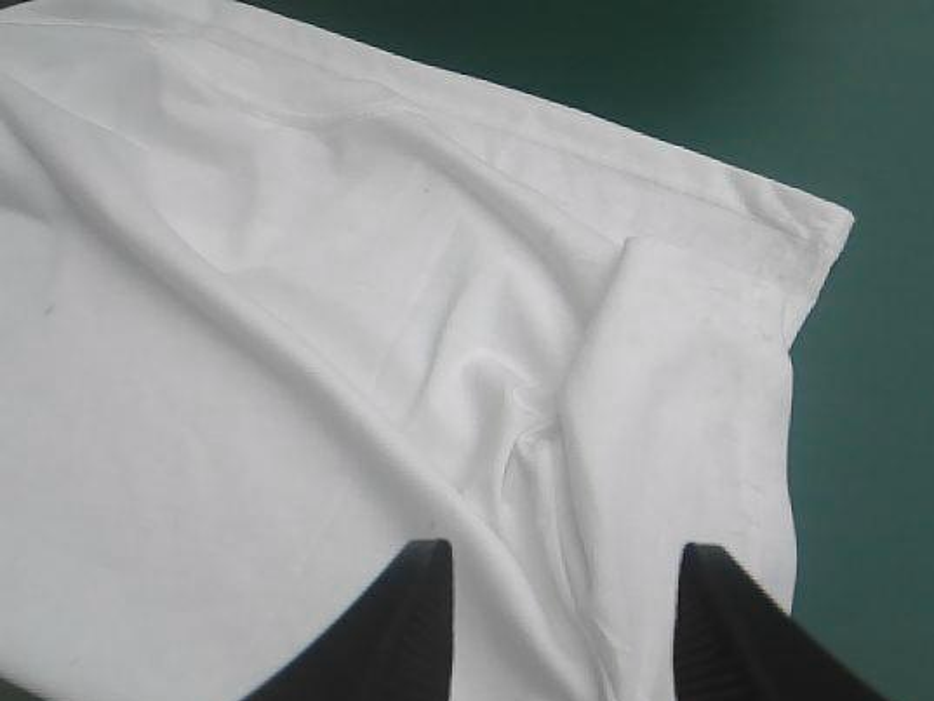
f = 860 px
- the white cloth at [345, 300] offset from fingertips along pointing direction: 265 mm
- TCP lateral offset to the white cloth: 95 mm to the left
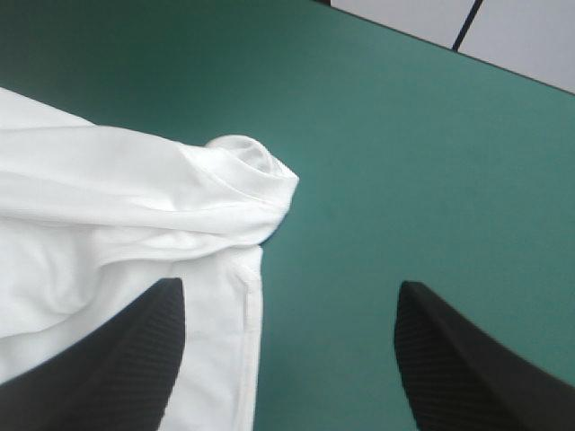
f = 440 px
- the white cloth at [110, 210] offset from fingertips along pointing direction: 174 mm
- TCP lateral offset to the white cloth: 120 mm to the left
